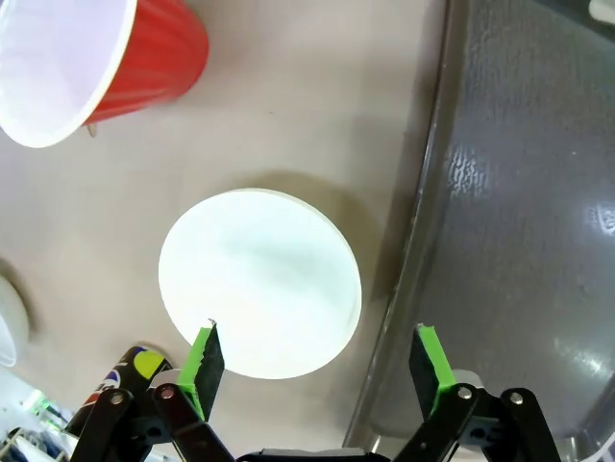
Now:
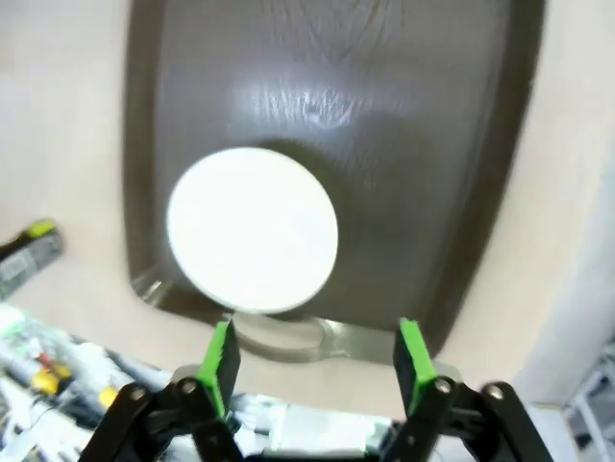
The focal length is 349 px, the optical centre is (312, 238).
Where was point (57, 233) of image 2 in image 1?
[169, 366]
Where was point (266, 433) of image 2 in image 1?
out of view
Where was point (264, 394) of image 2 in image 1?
out of view
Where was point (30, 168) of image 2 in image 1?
[122, 281]
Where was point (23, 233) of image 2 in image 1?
[127, 374]
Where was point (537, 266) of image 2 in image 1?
out of view
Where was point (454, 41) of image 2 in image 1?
out of view
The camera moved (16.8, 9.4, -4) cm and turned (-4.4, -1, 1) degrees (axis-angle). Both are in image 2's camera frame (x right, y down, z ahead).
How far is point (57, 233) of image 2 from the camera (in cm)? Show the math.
Same point in image 1: (169, 366)
Lens distortion: too large to triangulate
Depth by eye ≈ 31.4 cm
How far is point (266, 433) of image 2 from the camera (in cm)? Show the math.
Same point in image 1: out of view, so can't triangulate
Depth by eye ≈ 55.1 cm
